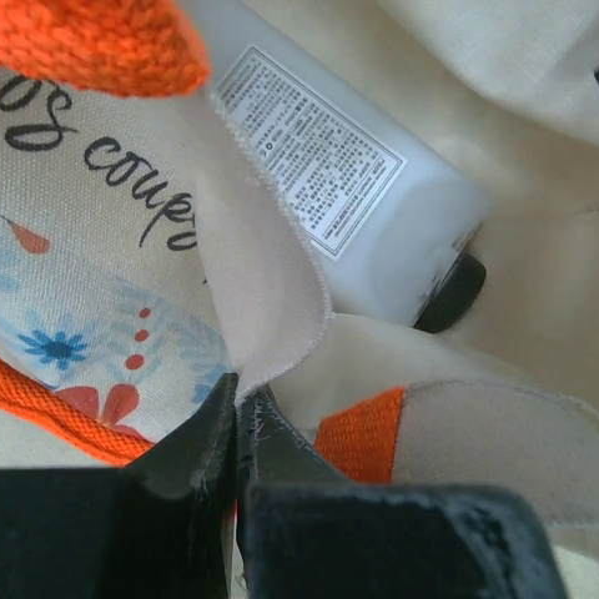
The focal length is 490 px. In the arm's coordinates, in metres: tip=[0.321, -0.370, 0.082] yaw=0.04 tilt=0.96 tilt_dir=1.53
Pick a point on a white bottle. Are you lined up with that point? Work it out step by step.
White bottle: at (387, 212)
Where the gripper would land, going straight down: (240, 383)
Offset right in the image ≈ 0.054 m
Offset up in the image ≈ 0.062 m
Image right, in the arm's axes = (cos(yaw), sin(yaw)) = (cos(0.04), sin(0.04)) = (0.999, 0.040)
Image up, in the arm's axes = (-sin(yaw), cos(yaw)) = (-0.040, 0.999)
Move = offset right × image right + offset up × image up = 0.054 × (0.999, 0.040) + 0.062 × (-0.040, 0.999) = (0.051, 0.064) m
Target = tip + move = (0.321, -0.370) + (0.051, 0.064) = (0.372, -0.306) m
Length of the move = √(0.051² + 0.064²) = 0.082 m
Lined up (within 0.02 m)? 0.082 ≥ 0.02, so no
